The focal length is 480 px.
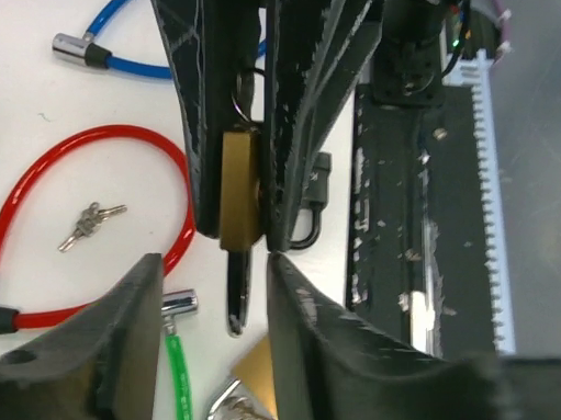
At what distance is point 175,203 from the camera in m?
0.428

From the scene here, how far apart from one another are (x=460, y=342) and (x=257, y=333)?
0.161 meters

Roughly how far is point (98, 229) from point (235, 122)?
1.074 ft

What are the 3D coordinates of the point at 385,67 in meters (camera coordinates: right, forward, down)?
(0.104, 0.492, -0.144)

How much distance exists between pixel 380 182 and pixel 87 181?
0.897 feet

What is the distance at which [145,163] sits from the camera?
0.441 m

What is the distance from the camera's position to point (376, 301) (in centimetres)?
40.7

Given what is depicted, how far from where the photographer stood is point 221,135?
0.396ft

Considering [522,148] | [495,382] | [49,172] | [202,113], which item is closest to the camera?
[495,382]

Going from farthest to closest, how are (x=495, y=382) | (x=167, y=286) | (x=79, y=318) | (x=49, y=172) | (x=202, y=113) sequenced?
1. (x=49, y=172)
2. (x=167, y=286)
3. (x=202, y=113)
4. (x=79, y=318)
5. (x=495, y=382)

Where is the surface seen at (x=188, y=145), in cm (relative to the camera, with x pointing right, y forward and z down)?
(-2.4, 12.3, -1.7)

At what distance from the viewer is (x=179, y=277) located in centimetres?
40.1

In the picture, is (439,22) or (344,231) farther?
(439,22)

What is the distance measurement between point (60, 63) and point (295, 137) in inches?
18.01

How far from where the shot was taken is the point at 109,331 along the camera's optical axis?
82 mm

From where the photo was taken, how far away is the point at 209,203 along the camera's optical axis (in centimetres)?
12.8

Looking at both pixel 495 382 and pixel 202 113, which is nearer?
pixel 495 382

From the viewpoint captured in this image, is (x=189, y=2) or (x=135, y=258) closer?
(x=189, y=2)

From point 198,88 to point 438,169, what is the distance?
0.383 metres

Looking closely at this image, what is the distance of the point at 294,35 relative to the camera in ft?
0.340

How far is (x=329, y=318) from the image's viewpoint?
0.095m

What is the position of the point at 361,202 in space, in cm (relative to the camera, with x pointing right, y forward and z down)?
(7.2, 44.2, -0.7)

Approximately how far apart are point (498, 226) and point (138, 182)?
1.066ft
